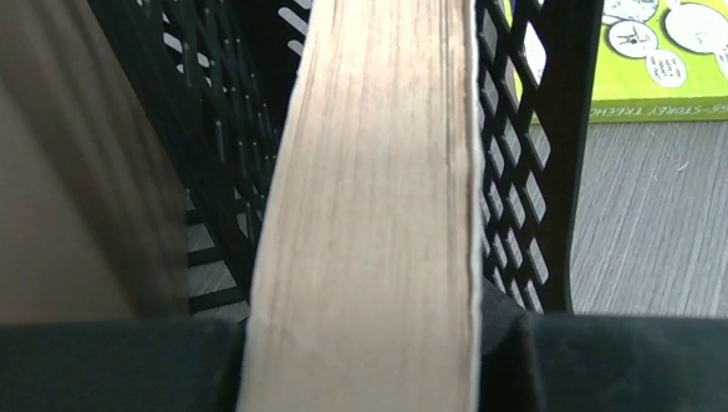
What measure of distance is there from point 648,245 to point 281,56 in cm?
19.9

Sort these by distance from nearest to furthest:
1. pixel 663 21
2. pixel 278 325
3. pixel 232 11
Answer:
pixel 278 325 < pixel 232 11 < pixel 663 21

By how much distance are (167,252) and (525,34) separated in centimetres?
17.9

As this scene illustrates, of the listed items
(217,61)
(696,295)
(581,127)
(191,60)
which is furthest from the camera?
(696,295)

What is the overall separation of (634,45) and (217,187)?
0.828 feet

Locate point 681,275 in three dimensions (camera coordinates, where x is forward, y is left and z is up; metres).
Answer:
(0.252, -0.155, -0.034)

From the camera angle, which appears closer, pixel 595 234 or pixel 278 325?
pixel 278 325

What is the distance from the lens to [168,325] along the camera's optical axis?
36mm

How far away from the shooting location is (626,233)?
0.264 m

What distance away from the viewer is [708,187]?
0.887ft

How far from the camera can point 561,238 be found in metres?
0.139

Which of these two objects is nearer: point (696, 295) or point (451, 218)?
point (451, 218)

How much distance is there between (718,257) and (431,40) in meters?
0.252

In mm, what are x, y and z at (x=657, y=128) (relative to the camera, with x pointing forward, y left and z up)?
(289, -166, 43)

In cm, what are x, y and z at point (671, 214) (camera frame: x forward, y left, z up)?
(26.6, -15.9, -0.5)

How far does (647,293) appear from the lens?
25.0 cm

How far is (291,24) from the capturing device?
0.715 ft

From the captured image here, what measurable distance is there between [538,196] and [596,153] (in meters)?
0.147

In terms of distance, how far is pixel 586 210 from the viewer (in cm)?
27.2

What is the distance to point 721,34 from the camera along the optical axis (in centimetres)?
28.4

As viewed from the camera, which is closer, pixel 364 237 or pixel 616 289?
pixel 364 237

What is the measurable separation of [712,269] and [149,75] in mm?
263

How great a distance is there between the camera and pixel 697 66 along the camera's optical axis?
0.907 ft
